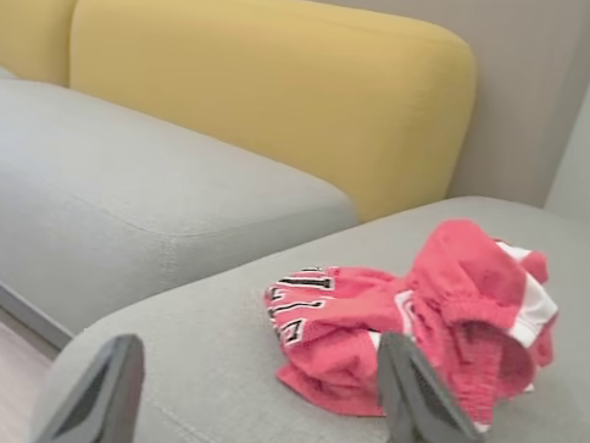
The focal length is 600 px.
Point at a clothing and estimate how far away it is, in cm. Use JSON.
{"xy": [471, 306], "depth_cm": 43.7}
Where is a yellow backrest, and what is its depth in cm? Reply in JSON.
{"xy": [319, 83], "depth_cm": 127.5}
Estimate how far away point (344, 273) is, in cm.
56.1
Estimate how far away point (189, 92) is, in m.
1.515
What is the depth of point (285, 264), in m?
0.739
